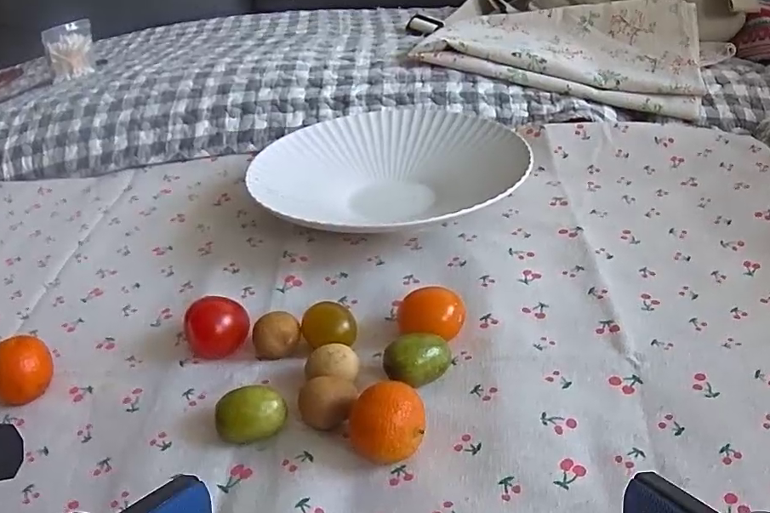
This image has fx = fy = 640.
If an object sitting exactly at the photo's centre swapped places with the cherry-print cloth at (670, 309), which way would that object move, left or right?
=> Right.
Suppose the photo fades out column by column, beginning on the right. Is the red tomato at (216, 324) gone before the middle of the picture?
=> No.
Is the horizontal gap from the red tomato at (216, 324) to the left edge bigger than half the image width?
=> No.
